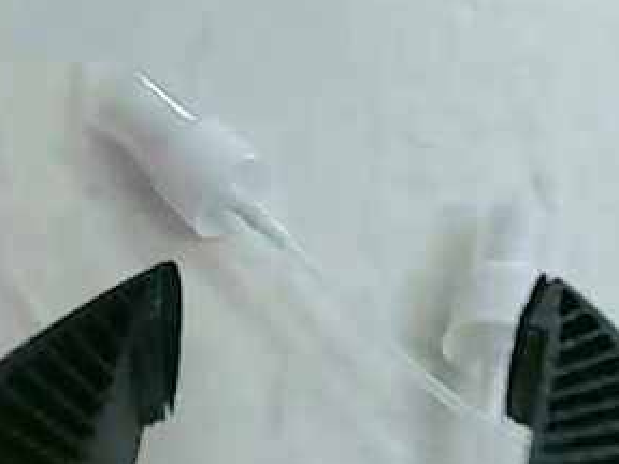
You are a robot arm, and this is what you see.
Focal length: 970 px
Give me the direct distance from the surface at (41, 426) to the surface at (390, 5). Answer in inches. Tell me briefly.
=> I get 7.8 inches.
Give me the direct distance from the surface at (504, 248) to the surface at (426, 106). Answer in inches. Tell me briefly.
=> I get 1.9 inches.
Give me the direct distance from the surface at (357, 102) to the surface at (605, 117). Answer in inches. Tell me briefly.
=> I get 2.6 inches.
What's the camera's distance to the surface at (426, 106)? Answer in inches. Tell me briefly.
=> Somewhere near 10.1 inches.
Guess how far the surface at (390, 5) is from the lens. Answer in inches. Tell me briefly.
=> Its depth is about 10.8 inches.
